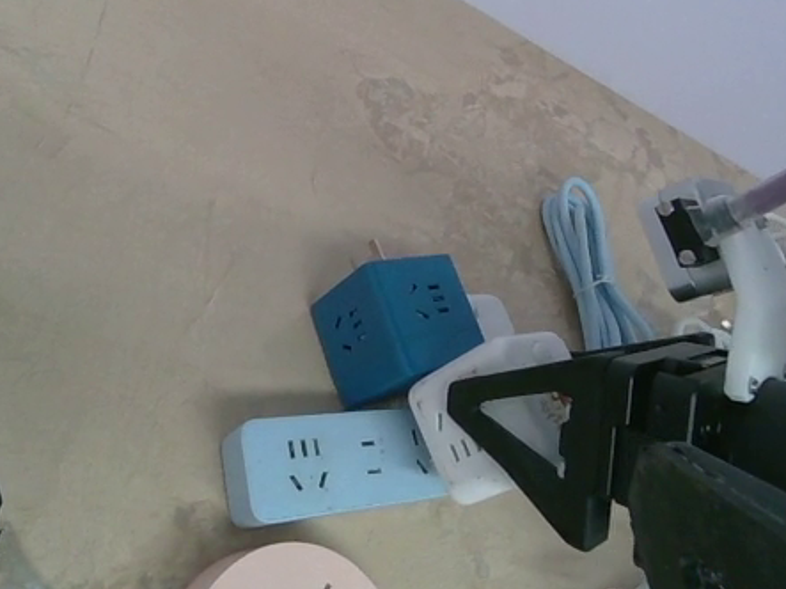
Q: Which sideways direction is away from the cube at (394, 327) for the gripper, left or right?
A: Left
Q: To drag the strip across to the cube at (394, 327), does it go up or down in the image?
A: Up
Q: If we want the gripper closer to the adapter, do we nudge it right or left?
A: Right
